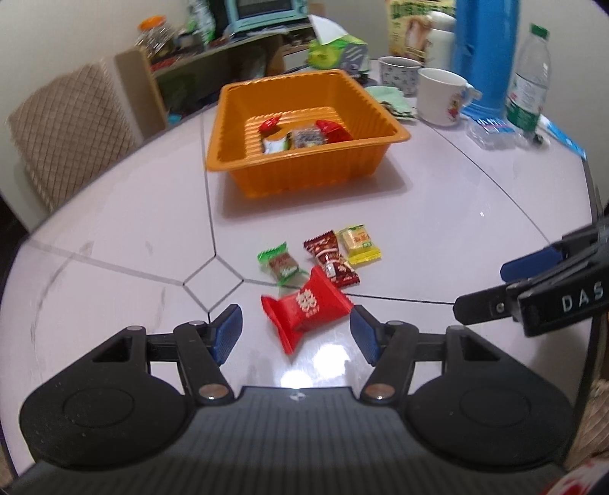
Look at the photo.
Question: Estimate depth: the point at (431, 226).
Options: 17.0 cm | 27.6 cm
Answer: 27.6 cm

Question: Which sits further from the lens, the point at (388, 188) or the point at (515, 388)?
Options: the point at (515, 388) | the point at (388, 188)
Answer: the point at (388, 188)

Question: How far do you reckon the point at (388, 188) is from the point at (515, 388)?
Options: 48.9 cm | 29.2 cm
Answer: 29.2 cm

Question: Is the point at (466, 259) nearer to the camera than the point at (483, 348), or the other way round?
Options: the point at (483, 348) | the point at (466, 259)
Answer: the point at (483, 348)

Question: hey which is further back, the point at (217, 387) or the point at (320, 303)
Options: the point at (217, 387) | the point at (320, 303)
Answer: the point at (320, 303)

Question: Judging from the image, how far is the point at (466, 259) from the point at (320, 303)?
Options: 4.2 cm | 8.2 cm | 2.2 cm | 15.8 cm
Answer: 15.8 cm

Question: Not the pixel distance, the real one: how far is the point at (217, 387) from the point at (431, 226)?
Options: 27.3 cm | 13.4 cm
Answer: 27.3 cm

